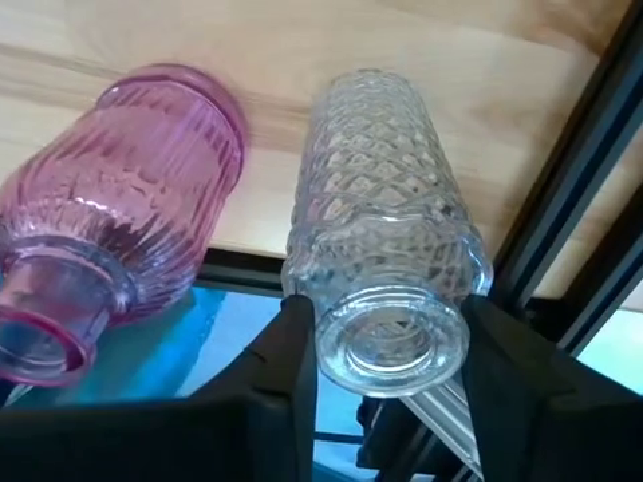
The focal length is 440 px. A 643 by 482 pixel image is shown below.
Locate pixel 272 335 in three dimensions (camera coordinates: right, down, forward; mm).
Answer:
(-9, 17, 81)

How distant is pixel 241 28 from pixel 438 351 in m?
0.143

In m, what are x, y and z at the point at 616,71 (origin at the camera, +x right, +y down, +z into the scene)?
(0.123, -0.071, 0.171)

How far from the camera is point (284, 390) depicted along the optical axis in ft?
0.205

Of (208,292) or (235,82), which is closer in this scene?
(235,82)

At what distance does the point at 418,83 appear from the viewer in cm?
18.0

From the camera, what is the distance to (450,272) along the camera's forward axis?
0.321 feet

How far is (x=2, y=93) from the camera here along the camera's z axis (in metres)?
0.189

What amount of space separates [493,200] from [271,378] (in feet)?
0.585

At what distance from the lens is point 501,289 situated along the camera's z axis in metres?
0.238

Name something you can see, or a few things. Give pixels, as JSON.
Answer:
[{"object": "clear glass vase", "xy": [387, 216]}, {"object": "pink vase", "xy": [114, 221]}]

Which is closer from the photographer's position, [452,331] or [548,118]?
[452,331]

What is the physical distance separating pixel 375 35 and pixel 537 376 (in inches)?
5.87

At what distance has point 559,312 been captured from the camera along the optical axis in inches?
9.84

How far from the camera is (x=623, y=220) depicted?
214 millimetres

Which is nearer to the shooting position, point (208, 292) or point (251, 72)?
point (251, 72)

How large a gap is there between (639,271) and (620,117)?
0.305 feet

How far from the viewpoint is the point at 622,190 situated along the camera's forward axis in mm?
204
